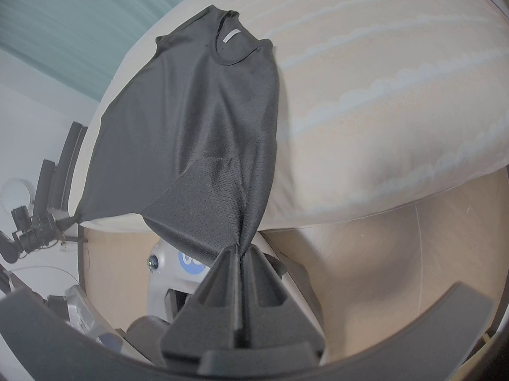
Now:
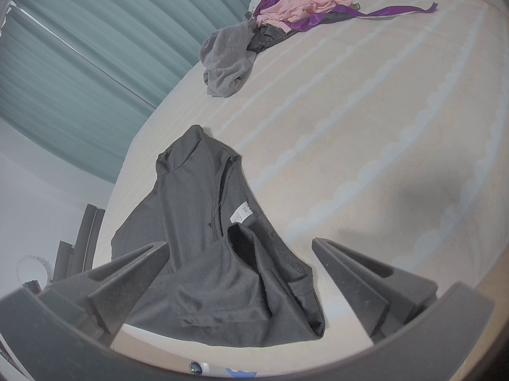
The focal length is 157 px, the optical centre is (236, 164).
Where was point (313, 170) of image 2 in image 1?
[312, 29]
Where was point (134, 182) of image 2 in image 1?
[127, 79]
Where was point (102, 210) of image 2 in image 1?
[86, 127]
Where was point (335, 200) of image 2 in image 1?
[328, 43]
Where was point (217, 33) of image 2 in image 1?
out of view
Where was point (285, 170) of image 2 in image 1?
[288, 29]
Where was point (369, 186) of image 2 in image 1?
[357, 38]
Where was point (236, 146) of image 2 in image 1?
[245, 21]
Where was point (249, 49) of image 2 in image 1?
out of view
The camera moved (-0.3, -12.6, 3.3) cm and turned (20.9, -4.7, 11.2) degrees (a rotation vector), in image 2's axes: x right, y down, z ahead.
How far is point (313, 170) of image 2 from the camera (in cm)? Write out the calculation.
Same point in image 1: (312, 29)
Lens distortion: too large to triangulate
Depth ~ 15.5 cm
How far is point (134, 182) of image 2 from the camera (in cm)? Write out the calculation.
Same point in image 1: (127, 79)
Lens distortion: too large to triangulate
Depth ~ 60.1 cm
